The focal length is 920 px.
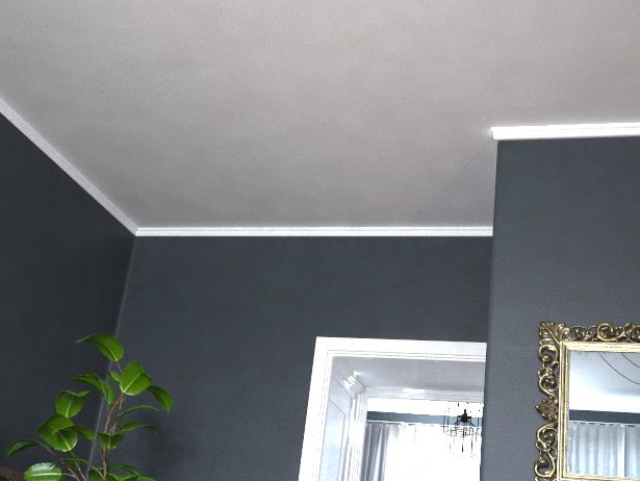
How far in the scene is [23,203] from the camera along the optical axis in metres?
4.97

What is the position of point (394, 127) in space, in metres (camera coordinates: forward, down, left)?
(4.56, -0.56, -0.37)

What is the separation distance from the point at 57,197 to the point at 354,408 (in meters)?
2.38

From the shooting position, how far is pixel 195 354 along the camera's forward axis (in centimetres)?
570

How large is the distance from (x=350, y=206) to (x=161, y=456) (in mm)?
1868

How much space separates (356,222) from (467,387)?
4.37ft

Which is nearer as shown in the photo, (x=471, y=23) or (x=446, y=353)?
(x=471, y=23)

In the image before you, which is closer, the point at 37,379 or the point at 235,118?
the point at 235,118

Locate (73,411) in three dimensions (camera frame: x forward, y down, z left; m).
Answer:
(4.60, 0.86, 1.24)

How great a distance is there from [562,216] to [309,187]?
5.27ft

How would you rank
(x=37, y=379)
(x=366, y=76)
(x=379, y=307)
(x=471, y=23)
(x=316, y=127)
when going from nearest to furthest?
(x=471, y=23) < (x=366, y=76) < (x=316, y=127) < (x=37, y=379) < (x=379, y=307)

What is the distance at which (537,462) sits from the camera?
376 centimetres

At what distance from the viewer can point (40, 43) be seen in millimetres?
4235

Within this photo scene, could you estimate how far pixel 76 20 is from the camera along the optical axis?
403 cm

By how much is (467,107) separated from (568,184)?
1.92 feet

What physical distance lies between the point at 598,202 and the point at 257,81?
166 cm

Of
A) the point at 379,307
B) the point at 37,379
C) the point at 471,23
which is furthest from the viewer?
the point at 379,307

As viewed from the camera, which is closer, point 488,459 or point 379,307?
point 488,459

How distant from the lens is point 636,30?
12.0ft

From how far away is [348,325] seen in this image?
551 centimetres

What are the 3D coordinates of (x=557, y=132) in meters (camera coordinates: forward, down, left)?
(4.36, -0.51, -1.12)

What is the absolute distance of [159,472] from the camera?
5448 mm

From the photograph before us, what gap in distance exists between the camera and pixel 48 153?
204 inches
